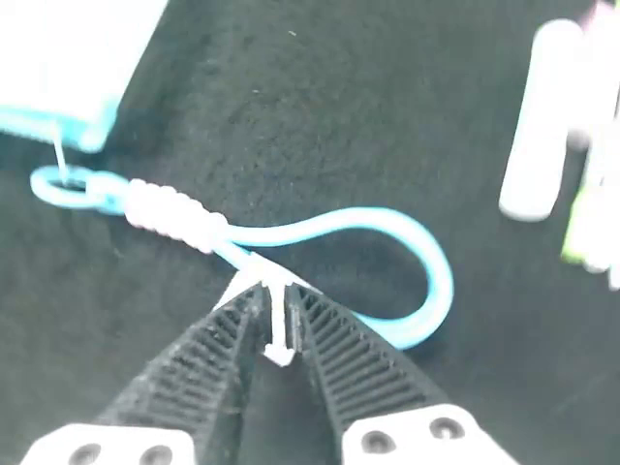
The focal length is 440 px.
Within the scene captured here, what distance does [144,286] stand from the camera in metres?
0.15

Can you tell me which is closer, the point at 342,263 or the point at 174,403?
the point at 174,403

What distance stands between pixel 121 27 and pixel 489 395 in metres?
0.19

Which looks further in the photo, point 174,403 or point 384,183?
point 384,183

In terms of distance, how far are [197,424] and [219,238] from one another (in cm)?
8.1

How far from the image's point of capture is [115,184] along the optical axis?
5.91 inches

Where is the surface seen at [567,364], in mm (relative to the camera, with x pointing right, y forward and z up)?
(97, 171, -52)

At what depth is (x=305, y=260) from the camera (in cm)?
16.0

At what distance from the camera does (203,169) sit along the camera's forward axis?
6.34 inches

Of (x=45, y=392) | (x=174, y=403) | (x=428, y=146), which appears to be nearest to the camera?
(x=174, y=403)

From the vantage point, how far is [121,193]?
14.9cm

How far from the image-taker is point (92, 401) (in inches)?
5.35

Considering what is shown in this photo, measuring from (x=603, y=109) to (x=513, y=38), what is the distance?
5.2cm

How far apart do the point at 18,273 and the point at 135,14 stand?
0.10 m

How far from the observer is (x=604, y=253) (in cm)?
18.4

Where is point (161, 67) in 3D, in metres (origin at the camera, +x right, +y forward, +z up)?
(-0.060, 0.168, 0.064)

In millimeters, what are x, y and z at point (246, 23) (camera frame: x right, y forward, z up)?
(-30, 181, 86)

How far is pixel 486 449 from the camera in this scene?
0.07 metres

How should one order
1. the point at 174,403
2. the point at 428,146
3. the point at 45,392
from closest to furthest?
the point at 174,403 → the point at 45,392 → the point at 428,146

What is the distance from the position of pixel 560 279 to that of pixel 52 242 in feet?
0.62

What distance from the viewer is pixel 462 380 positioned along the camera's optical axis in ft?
0.53

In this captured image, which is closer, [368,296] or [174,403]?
[174,403]

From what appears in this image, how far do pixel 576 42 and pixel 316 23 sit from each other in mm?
125
